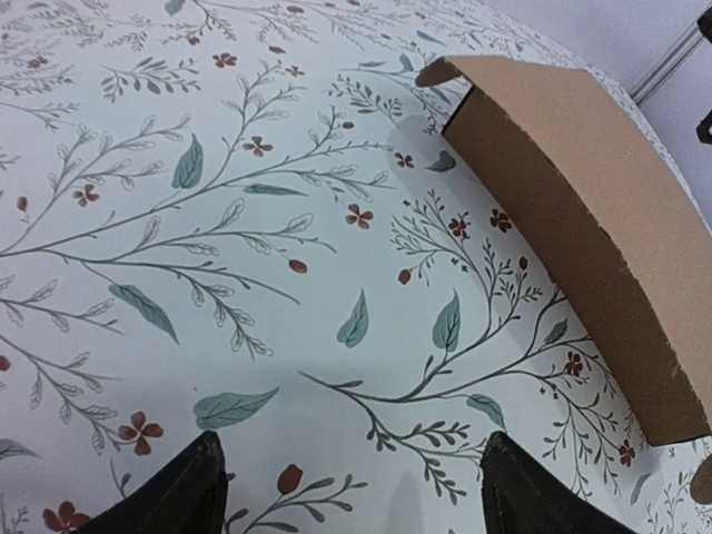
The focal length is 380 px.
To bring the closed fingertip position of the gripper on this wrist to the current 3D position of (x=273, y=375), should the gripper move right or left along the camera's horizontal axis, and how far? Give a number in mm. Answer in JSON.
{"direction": "left", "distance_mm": 30}

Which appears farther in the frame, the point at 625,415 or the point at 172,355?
the point at 625,415

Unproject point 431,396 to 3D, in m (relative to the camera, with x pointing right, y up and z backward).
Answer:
(0.033, -0.057, -0.150)

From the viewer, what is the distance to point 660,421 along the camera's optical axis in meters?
0.168

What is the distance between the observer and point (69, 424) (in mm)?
98

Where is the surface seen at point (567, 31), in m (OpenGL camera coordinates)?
(0.370, 0.395, -0.499)

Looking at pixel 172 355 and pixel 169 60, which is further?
pixel 169 60

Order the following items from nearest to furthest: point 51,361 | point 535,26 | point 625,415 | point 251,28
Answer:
point 51,361, point 625,415, point 251,28, point 535,26

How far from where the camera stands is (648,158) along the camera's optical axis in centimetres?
23.3

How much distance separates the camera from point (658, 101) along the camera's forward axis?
1.856 ft

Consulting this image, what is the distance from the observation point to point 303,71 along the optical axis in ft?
0.733

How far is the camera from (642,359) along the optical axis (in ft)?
0.561

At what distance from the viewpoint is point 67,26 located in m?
0.181

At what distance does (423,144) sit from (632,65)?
69.0 cm

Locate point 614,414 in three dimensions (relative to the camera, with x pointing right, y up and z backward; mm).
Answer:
(159, -93, -180)

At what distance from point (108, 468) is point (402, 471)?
0.108 meters

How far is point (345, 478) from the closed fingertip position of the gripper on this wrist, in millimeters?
41

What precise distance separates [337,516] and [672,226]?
0.867 ft

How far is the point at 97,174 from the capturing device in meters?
0.144

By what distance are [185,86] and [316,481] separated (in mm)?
207

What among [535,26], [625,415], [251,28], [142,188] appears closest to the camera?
[142,188]

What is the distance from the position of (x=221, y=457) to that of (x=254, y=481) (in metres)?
0.029

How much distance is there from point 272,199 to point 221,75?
0.098m

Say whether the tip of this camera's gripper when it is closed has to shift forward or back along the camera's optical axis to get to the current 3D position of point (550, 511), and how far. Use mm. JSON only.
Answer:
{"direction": "back", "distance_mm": 37}

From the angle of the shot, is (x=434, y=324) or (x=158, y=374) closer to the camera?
(x=158, y=374)

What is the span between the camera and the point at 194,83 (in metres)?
0.189

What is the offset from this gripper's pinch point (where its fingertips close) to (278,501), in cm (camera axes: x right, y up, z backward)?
(-2.6, -3.0, -1.9)
